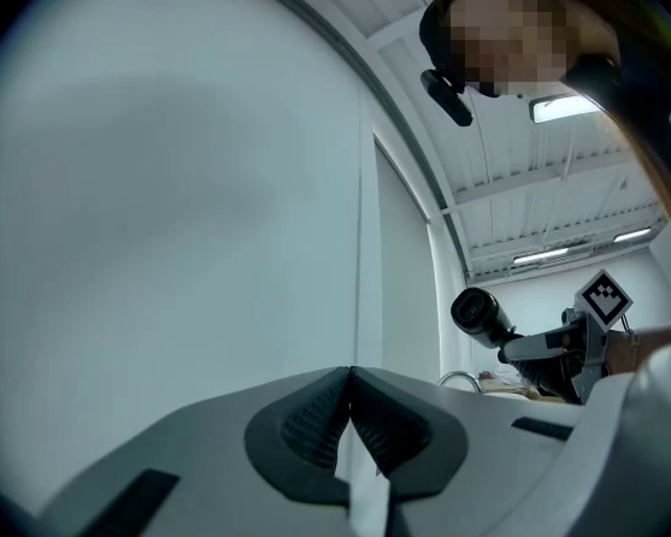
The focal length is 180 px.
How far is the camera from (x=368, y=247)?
39.2 cm

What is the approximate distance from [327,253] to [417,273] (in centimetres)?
123.5

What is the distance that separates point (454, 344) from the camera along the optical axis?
1.483m

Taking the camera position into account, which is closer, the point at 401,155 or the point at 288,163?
the point at 288,163

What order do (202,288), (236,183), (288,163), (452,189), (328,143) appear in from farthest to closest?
1. (452,189)
2. (328,143)
3. (288,163)
4. (236,183)
5. (202,288)

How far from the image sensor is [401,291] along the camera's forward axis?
1.038 meters

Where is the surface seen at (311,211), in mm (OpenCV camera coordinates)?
(-40, -94, 292)

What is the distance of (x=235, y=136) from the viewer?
210 millimetres

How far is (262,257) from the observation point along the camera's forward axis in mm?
211

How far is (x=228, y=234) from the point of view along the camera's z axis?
186 mm

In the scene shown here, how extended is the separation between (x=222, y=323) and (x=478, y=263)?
4.893m

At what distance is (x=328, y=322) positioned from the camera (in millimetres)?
264

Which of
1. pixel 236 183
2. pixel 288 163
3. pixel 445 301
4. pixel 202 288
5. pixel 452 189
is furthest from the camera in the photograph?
pixel 452 189

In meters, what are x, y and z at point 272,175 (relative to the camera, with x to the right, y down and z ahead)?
(-0.093, -0.137, 0.248)

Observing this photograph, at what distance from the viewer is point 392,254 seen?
103.5cm

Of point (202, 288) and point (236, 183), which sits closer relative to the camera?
point (202, 288)

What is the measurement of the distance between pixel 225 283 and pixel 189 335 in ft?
0.200

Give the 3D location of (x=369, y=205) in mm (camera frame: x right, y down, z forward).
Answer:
(84, -162, 447)

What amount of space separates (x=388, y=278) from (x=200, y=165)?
0.898 m

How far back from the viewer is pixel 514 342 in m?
0.164

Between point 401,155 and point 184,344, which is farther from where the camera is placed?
point 401,155

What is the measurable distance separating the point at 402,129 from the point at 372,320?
5.669 ft

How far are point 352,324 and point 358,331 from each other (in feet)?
0.062
